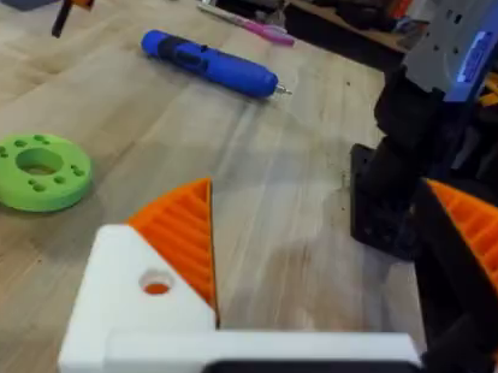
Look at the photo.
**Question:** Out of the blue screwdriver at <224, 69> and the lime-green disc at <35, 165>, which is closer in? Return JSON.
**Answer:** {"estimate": "lime-green disc"}

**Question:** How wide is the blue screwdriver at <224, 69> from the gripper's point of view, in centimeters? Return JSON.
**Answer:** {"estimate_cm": 4.2}

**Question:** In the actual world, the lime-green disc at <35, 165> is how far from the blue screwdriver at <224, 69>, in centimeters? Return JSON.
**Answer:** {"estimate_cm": 31.6}

